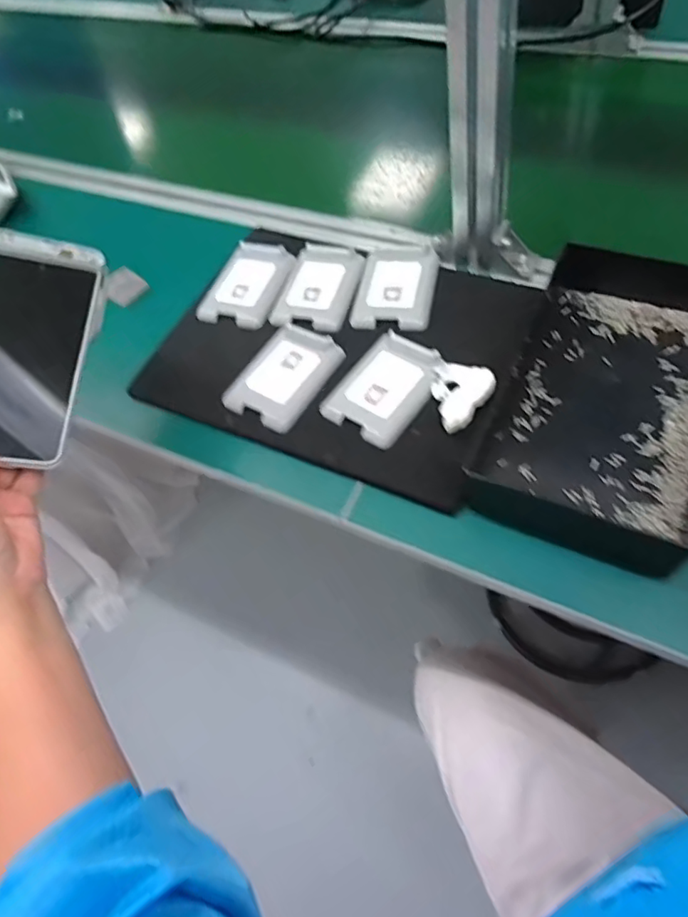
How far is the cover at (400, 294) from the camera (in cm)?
56.6
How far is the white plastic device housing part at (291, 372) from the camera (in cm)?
52.3
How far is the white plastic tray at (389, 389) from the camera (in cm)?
49.9
